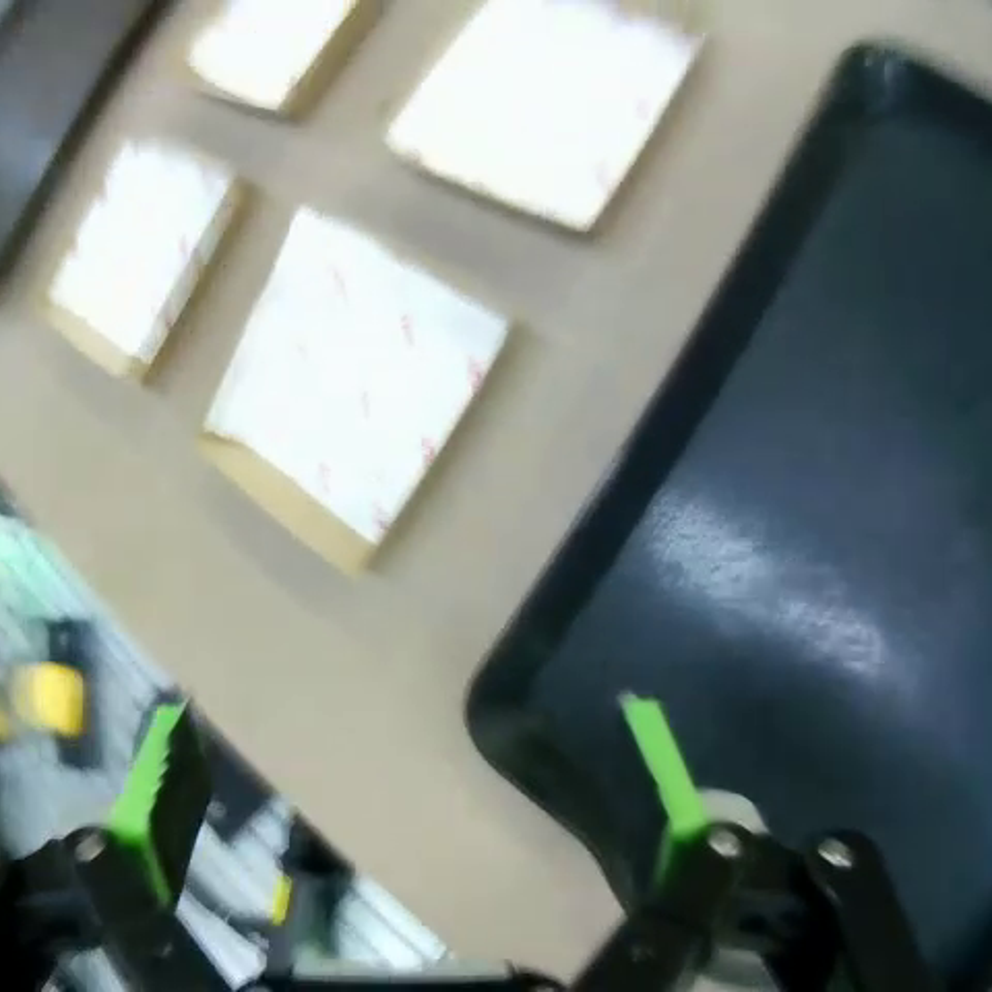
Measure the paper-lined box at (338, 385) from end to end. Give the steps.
Actual size ~ 14.5 cm
Edges: (266, 508), (411, 263)
Apparent size = sqrt((411 - 266)**2 + (508 - 263)**2) = 285 px
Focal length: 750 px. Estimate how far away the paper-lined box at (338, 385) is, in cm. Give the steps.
Distance from the camera = focal length * actual size / apparent size = 750 * 14.5 / 285 = 38.2 cm
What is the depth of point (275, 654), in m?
0.397
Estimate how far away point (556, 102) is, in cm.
34.0
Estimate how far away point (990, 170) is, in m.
0.244
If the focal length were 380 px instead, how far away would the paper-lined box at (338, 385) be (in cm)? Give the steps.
Distance from the camera = focal length * actual size / apparent size = 380 * 14.5 / 285 = 19.3 cm
